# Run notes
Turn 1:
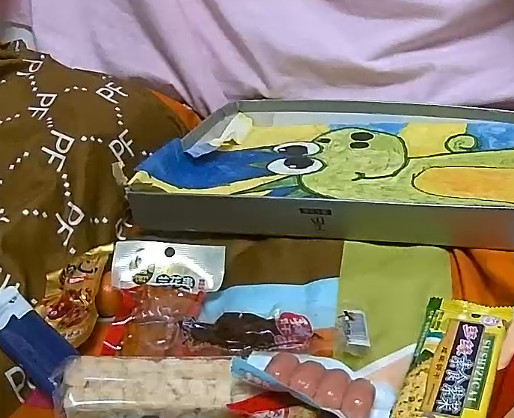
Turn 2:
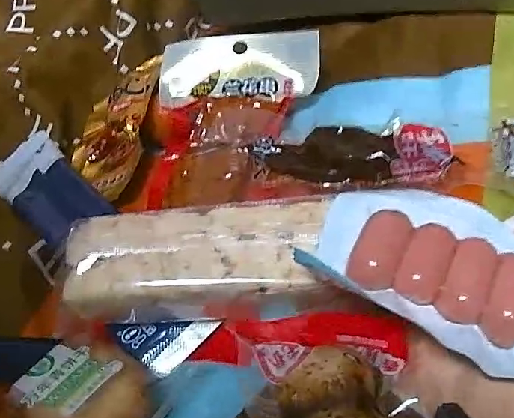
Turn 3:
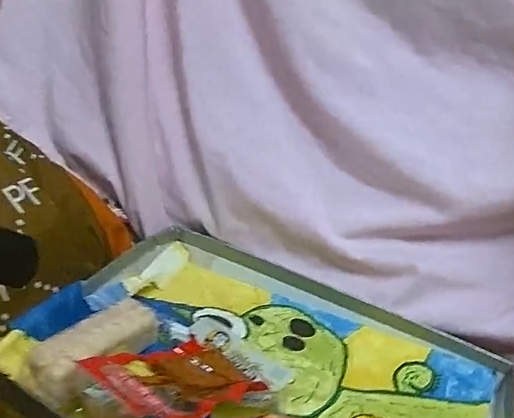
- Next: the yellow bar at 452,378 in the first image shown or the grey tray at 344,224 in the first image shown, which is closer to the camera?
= yellow bar
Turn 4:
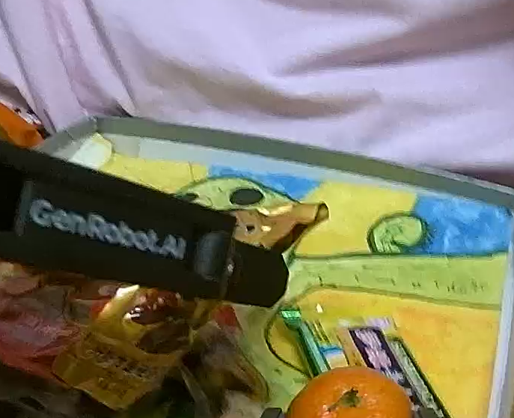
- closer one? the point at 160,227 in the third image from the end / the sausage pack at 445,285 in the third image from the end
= sausage pack at 445,285 in the third image from the end
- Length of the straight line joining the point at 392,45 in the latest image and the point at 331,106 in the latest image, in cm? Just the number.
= 6.1
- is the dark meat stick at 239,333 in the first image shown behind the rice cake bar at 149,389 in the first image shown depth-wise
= Yes
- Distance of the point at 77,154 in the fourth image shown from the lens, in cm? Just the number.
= 43.2
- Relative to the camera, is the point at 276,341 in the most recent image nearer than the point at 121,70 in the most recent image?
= Yes
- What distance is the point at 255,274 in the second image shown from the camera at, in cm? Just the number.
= 19.3
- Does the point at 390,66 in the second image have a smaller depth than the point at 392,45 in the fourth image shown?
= Yes
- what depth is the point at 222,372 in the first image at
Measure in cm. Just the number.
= 30.6
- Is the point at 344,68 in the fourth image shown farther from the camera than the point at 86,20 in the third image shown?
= No
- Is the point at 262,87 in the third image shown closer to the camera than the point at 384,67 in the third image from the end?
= No
